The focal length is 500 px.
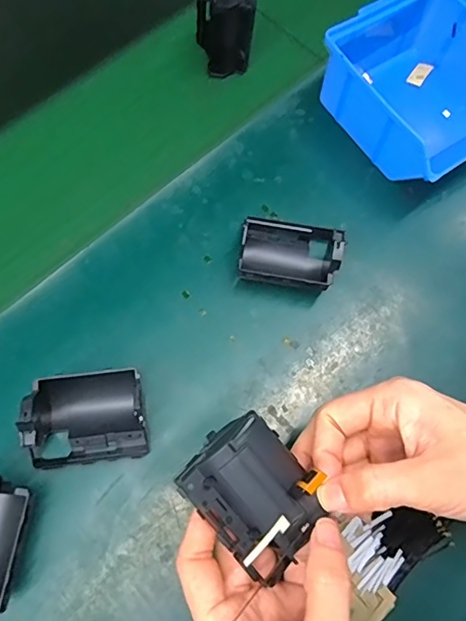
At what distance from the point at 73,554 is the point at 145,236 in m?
0.214

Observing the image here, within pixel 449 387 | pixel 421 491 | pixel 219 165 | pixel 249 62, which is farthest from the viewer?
pixel 249 62

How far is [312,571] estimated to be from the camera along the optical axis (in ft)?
0.716

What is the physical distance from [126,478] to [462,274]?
280 millimetres

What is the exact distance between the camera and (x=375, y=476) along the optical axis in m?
0.229

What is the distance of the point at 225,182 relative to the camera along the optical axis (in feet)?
1.286

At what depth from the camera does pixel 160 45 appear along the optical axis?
457 mm

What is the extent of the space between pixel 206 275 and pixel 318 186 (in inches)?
4.52

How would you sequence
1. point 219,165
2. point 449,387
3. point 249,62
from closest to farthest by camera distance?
point 449,387 < point 219,165 < point 249,62

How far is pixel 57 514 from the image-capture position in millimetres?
309

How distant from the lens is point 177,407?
335 mm

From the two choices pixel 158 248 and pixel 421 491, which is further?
pixel 158 248

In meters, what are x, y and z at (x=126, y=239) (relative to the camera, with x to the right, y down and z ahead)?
(-0.078, -0.052, 0.367)

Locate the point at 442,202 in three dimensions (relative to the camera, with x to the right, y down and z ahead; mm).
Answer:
(163, -84, 391)

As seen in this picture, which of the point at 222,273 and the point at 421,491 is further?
the point at 222,273

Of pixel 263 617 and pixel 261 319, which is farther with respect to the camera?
pixel 261 319

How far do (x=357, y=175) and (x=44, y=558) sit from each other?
1.140ft

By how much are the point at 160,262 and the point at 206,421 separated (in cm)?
11.8

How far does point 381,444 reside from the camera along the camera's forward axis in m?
0.276

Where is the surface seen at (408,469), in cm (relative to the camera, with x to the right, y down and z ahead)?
(8.0, 7.3, 23.0)

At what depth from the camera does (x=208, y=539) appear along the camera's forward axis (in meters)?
0.250

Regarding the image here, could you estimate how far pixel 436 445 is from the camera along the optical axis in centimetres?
23.9

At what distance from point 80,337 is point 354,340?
7.54 inches
